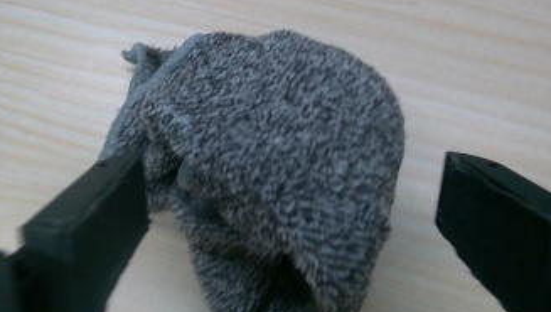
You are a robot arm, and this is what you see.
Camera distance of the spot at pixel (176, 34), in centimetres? Somewhere near 19.1 centimetres.
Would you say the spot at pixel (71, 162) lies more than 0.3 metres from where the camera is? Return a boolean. false
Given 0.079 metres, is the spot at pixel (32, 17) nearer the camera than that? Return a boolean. false
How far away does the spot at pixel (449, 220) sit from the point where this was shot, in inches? I'd estimate 3.7 inches.
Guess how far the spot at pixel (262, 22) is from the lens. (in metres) The spot at pixel (262, 22) sits about 0.194 metres away.
